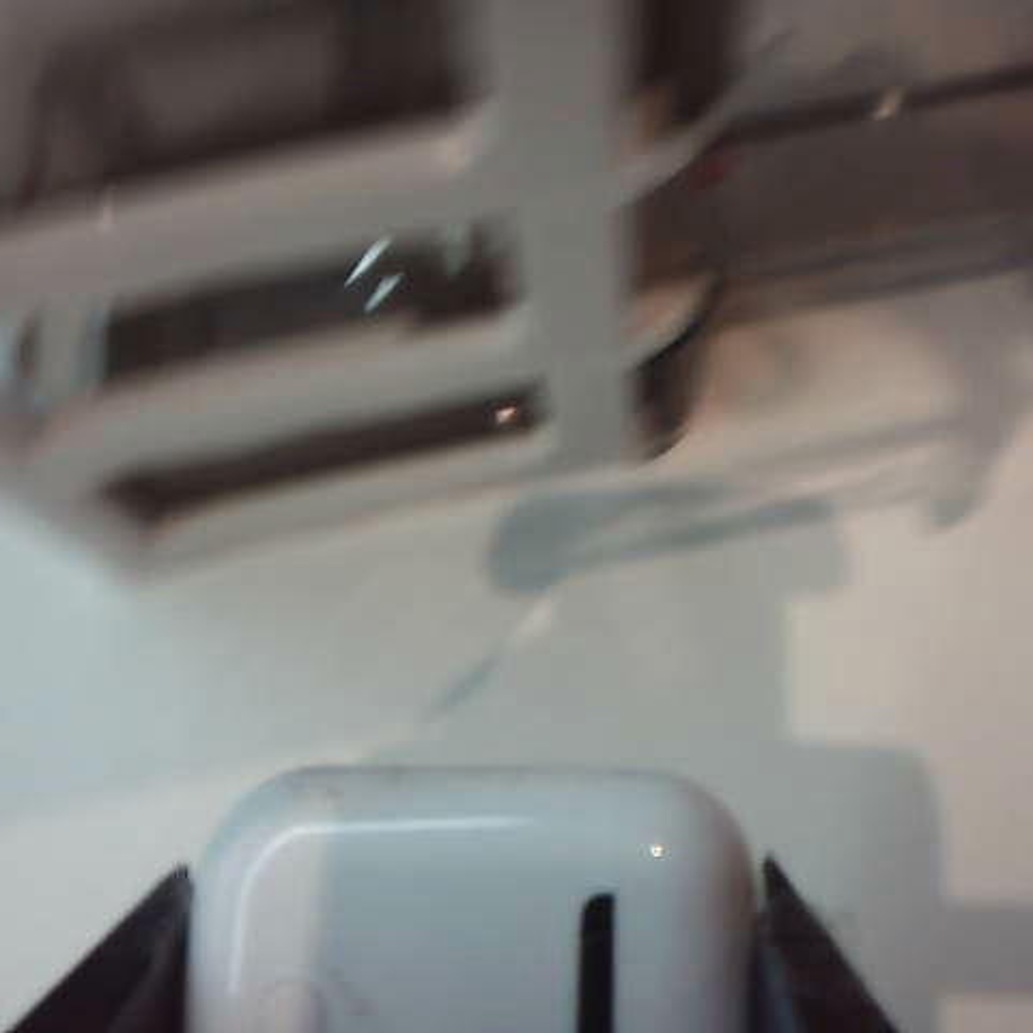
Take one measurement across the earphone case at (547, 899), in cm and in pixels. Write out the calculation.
Real size: about 4.9 cm
Edge pixels: (194, 899), (756, 899)
Apparent size = 756 - 194 = 562 px
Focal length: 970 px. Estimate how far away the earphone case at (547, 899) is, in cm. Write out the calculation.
Distance = focal length * real size / apparent size = 970 * 4.9 / 562 = 8.5 cm
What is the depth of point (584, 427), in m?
0.229
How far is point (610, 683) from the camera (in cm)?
22.8
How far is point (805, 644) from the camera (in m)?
0.227
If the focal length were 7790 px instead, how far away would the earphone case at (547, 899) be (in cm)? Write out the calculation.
Distance = focal length * real size / apparent size = 7790 * 4.9 / 562 = 67.9 cm
